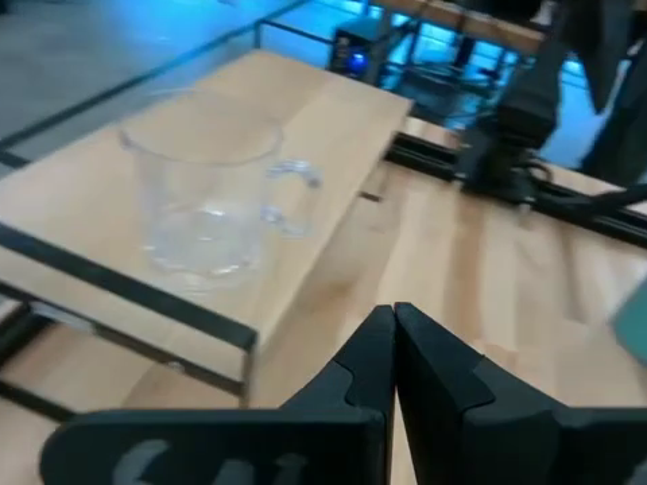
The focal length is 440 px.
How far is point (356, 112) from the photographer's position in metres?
0.45

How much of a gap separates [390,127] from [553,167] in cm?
47.2

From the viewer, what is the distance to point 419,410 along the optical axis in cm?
7.9

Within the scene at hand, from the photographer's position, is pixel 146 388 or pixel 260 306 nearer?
pixel 260 306

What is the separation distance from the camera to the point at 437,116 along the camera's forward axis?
2617 mm

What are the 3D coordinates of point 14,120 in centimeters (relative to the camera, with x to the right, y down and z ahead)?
(-138.4, -54.7, 203.6)

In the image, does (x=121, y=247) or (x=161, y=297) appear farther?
(x=121, y=247)

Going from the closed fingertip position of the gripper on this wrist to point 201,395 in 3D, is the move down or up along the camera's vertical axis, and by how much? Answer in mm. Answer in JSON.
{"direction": "down", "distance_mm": 100}

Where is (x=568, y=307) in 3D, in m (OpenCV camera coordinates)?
(0.293, 0.078, 0.502)

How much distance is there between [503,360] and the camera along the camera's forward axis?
425 millimetres

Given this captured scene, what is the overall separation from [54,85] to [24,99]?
196mm

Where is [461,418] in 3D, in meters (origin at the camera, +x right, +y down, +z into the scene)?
(0.019, 0.024, 0.058)

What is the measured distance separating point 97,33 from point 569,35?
3.34 m

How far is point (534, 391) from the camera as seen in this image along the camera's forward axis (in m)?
0.06

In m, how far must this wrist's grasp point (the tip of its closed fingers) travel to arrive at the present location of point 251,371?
0.11

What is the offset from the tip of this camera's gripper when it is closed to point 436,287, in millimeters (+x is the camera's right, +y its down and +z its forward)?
(111, 31, 380)

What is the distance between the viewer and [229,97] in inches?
16.37

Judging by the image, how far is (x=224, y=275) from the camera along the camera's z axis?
24.7 centimetres

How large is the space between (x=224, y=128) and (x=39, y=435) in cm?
26.4

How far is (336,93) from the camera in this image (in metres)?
0.47

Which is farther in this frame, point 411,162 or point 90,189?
point 411,162

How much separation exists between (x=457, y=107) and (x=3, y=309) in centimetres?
276.5

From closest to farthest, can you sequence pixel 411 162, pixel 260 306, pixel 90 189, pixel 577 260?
pixel 260 306, pixel 90 189, pixel 577 260, pixel 411 162

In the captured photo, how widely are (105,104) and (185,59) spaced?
2.567 ft

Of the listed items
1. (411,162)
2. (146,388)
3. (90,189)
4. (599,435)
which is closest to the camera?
(599,435)

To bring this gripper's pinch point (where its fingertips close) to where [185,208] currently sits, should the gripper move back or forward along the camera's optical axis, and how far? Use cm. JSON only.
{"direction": "forward", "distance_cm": 10.6}

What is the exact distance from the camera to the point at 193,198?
211mm
